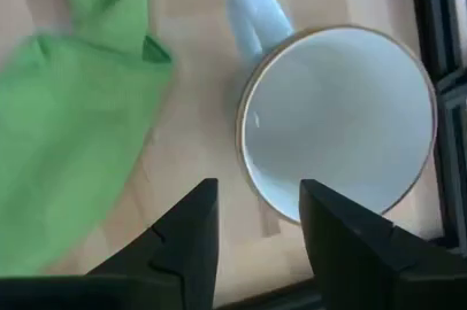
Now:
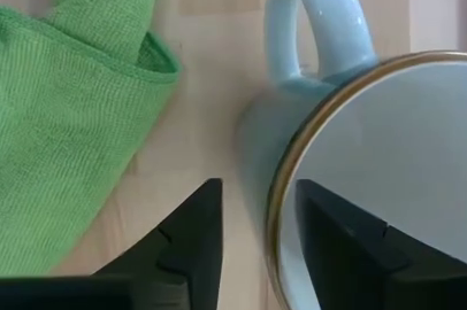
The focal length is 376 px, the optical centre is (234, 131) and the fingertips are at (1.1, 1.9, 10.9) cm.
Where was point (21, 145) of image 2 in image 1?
[69, 130]
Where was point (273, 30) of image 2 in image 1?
[236, 21]
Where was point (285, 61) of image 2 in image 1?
[251, 40]
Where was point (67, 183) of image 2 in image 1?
[105, 154]
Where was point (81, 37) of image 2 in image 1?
[101, 46]
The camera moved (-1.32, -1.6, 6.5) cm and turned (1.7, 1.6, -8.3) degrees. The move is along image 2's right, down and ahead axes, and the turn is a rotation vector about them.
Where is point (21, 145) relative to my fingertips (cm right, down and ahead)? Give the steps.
In image 1: (69, 130)
Lens distortion: small
Without the rotation = (69, 130) rotated by (-1.7, -1.6, 8.3) degrees = (58, 116)
Shift in x = 58 - 21 = 37 px
Pixels from centre = 58 - 234 = -176 px
Depth = (focal length * move right - pixels from centre * move ahead) / shift = (376 * (-1.32) - (-176) * 6.5) / 37 = (-496.32 - (-1144)) / 37 = 647.68 / 37 = 17.5 cm
Right of the camera = (x - centre x) * depth / focal length = (21 - 234) * 17.5 / 376 = -9.9 cm
Down from the camera = (y - centre y) * depth / focal length = (145 - 131) * 17.5 / 376 = 0.7 cm
From the fingertips = (right, down, depth) - fingertips = (-9.9, 0.7, 17.5) - (1.1, 1.9, 10.9) = (-11.0, -1.2, 6.6) cm
Would the fingertips close on that exact spot? no
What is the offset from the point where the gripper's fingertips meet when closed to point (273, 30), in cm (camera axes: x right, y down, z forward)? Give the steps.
In image 1: (236, 21)
Lens distortion: small
Without the rotation = (236, 21) rotated by (-1.7, -1.6, 8.3) degrees = (240, 34)
Shift in x = 240 - 273 = -33 px
Pixels from centre = 240 - 234 = 6 px
Depth = (focal length * move right - pixels from centre * move ahead) / shift = (376 * (-1.32) - 6 * 6.5) / (-33) = (-496.32 - 39) / (-33) = -535.32 / (-33) = 16.2 cm
Right of the camera = (x - centre x) * depth / focal length = (273 - 234) * 16.2 / 376 = 1.7 cm
Down from the camera = (y - centre y) * depth / focal length = (30 - 131) * 16.2 / 376 = -4.4 cm
From the fingertips = (right, down, depth) - fingertips = (1.7, -4.4, 16.2) - (1.1, 1.9, 10.9) = (0.6, -6.3, 5.3) cm
Would the fingertips close on that exact spot? no
